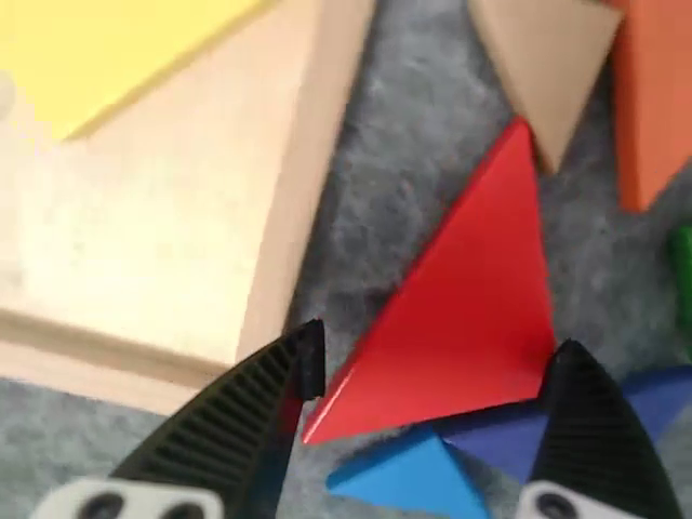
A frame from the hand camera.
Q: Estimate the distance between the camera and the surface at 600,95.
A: 11.0 centimeters or so.
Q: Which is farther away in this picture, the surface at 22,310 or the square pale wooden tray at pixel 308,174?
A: I think the surface at 22,310.
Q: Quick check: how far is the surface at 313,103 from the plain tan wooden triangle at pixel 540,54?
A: Roughly 4.7 centimeters in a straight line.
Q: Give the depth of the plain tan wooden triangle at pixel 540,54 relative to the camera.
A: The depth is 9.9 centimeters.
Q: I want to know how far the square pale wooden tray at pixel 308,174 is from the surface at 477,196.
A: Just about 3.7 centimeters.
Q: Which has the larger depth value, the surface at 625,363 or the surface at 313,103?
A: I'd go with the surface at 625,363.
